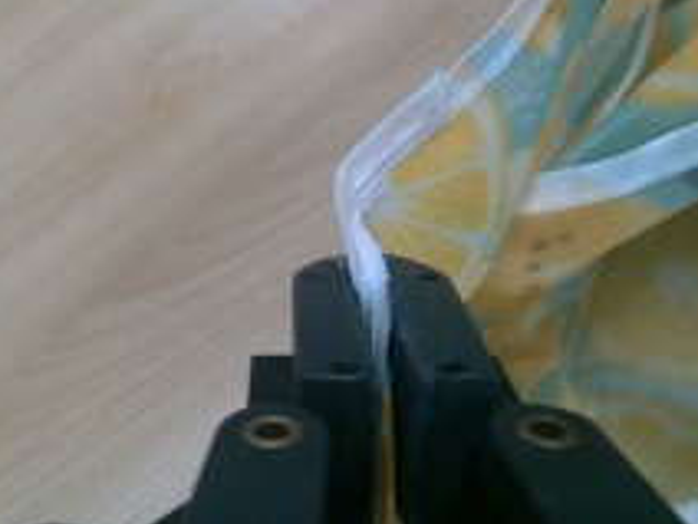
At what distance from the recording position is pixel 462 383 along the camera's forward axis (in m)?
0.076

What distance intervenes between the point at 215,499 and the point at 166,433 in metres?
0.155

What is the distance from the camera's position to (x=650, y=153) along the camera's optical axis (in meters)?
0.112

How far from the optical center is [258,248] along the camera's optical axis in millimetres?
229

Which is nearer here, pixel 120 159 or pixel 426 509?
pixel 426 509

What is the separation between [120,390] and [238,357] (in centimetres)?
3.8

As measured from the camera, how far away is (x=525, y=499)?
0.062m

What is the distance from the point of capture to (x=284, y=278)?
0.224m

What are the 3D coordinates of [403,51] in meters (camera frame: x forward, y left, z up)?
(0.258, -0.019, 0.075)

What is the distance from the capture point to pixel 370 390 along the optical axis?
79 millimetres

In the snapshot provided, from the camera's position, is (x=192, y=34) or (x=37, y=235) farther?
(x=192, y=34)

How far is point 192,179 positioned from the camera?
0.241m

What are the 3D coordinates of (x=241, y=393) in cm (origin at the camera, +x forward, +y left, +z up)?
(20.9, 3.2, -3.9)

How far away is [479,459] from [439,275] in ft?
0.097

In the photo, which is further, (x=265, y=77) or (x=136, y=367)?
(x=265, y=77)

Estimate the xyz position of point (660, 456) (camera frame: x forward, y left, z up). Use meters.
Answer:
(0.184, -0.077, -0.049)

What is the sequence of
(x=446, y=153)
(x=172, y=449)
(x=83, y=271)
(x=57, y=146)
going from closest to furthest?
1. (x=446, y=153)
2. (x=172, y=449)
3. (x=83, y=271)
4. (x=57, y=146)

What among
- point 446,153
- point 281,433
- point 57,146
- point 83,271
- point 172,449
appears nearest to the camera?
point 281,433

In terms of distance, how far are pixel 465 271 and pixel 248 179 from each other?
5.50 inches

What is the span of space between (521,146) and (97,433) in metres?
0.156

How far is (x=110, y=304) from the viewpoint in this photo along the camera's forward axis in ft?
0.734

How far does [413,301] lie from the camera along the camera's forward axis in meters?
0.092
